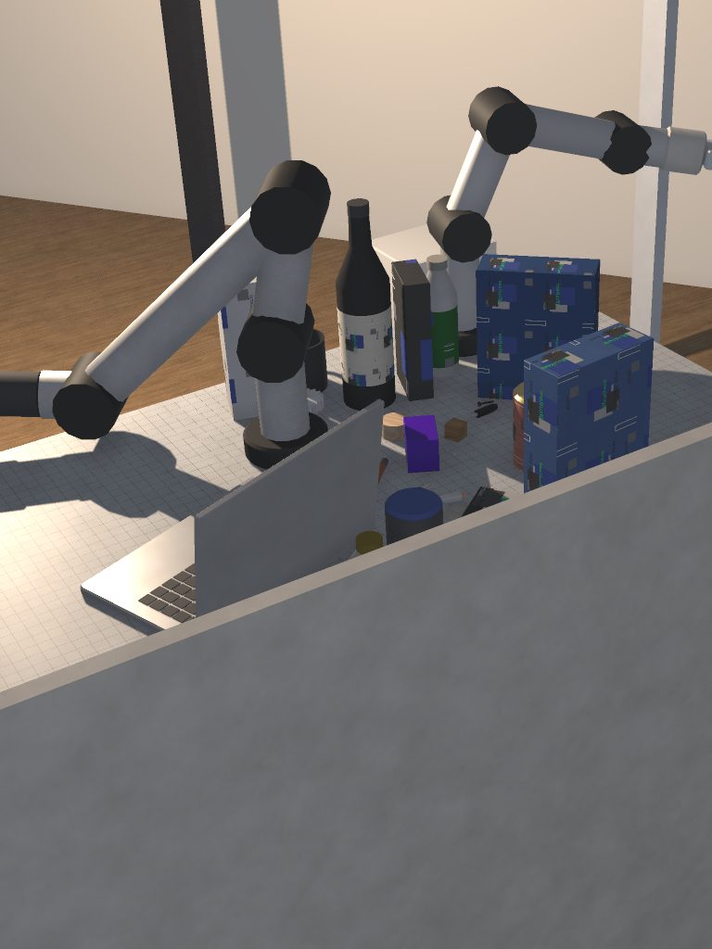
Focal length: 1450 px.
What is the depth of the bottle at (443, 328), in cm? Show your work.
Physical size: about 18.3 cm
Edge pixels: (439, 255), (447, 375)
Size in the image = sqrt((447 - 439)^2 + (375 - 255)^2) = 120 px
Distance = focal length * physical size / size in the image = 1450 * 18.3 / 120 = 221.1 cm
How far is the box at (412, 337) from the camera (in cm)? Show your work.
Physical size: about 20.0 cm
Edge pixels: (409, 260), (416, 400)
Size in the image = sqrt((416 - 409)^2 + (400 - 260)^2) = 140 px
Distance = focal length * physical size / size in the image = 1450 * 20.0 / 140 = 207.1 cm
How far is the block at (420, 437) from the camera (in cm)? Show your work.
Physical size: about 7.8 cm
Edge pixels: (419, 416), (423, 471)
Size in the image = sqrt((423 - 419)^2 + (471 - 416)^2) = 55 px
Distance = focal length * physical size / size in the image = 1450 * 7.8 / 55 = 205.6 cm
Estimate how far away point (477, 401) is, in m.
2.093
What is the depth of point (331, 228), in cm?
494.6
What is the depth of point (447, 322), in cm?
212.0
